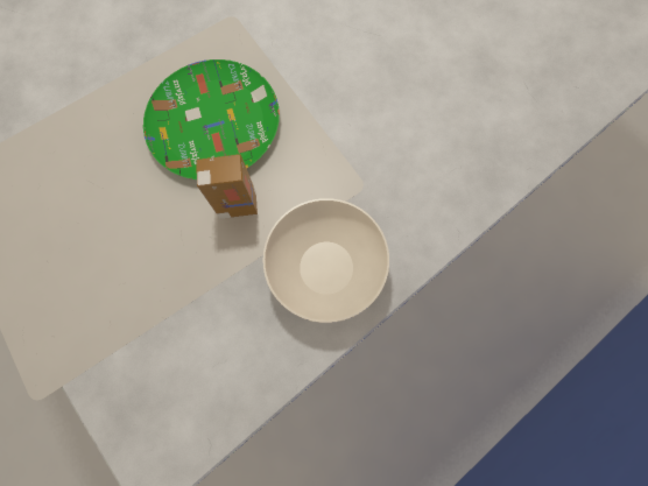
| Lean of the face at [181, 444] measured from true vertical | 90 degrees |
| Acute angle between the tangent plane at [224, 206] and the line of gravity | 0 degrees |
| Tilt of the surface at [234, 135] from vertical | 90 degrees |
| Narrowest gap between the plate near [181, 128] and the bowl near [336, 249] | 8 centimetres |
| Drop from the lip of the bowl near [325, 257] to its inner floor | 4 centimetres |
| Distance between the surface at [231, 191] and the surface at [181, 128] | 14 centimetres |
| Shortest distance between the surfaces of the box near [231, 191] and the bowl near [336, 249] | 3 centimetres |
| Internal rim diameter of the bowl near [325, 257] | 11 centimetres |
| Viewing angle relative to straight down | 15 degrees |
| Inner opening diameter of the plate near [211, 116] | 15 centimetres |
